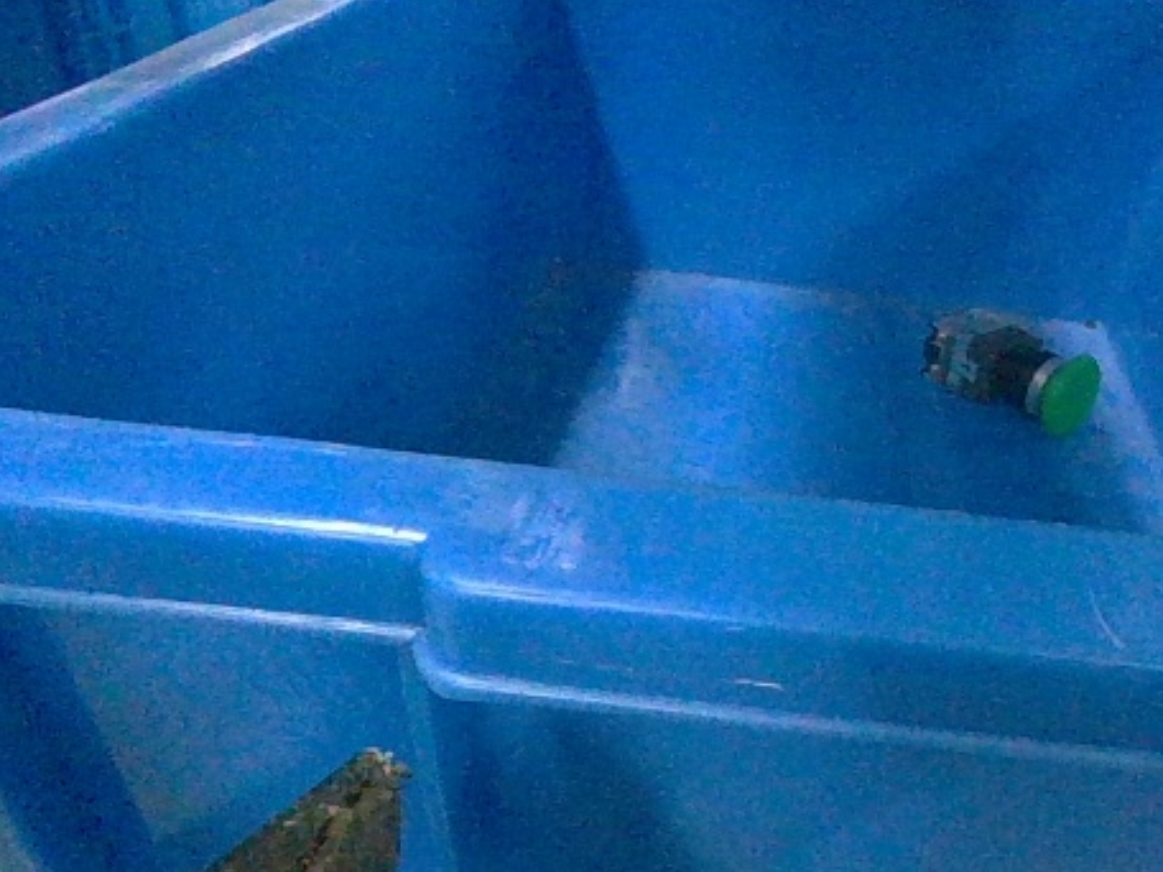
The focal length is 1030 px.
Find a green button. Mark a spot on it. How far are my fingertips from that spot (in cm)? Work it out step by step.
Where the fingertips would meet: at (820, 793), depth ≈ 10.1 cm
Green button: at (1072, 388), depth ≈ 45.5 cm
Ahead = object depth - fingertip depth = 45.5 - 10.1 = 35.4 cm
Right of the fingertips ≈ 14.4 cm
Down from the fingertips ≈ -10.0 cm
Straight-line distance = sqrt(ahead^2 + right^2 + down^2) = sqrt(35.4^2 + 14.4^2 + (-10.0)^2) = 39.5 cm
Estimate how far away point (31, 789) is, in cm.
15.1
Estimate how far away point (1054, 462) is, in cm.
45.0
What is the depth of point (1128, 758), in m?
0.105
